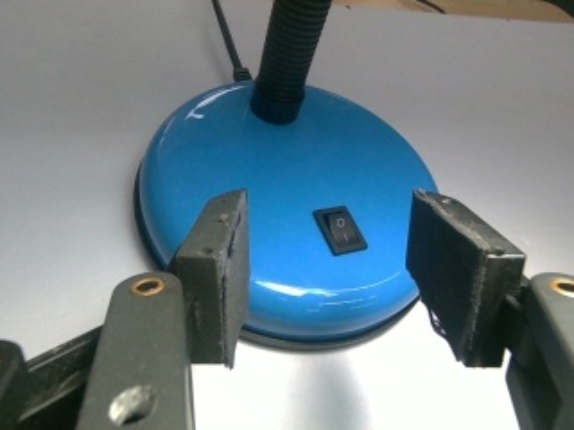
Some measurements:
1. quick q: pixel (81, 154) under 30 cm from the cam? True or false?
True.
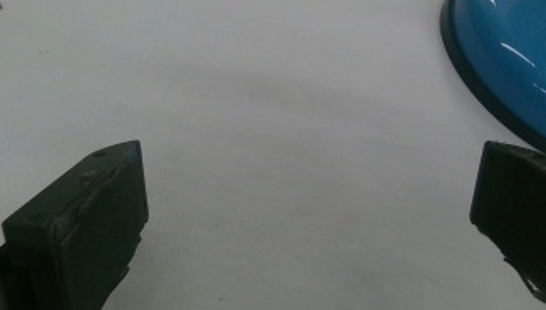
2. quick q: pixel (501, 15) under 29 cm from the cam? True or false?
True.
